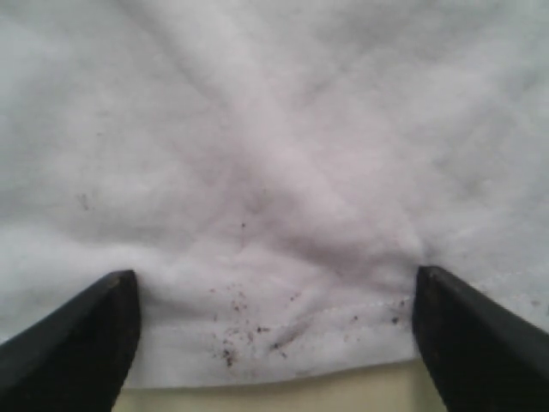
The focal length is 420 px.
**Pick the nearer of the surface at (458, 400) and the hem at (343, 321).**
The surface at (458, 400)

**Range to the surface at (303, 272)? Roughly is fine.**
5 inches

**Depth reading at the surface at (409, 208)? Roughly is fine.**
5 inches

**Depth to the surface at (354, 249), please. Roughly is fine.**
5 inches

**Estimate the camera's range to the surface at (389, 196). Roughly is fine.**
5 inches

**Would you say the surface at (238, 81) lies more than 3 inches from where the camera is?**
Yes

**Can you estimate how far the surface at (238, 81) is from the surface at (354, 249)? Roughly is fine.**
2 inches

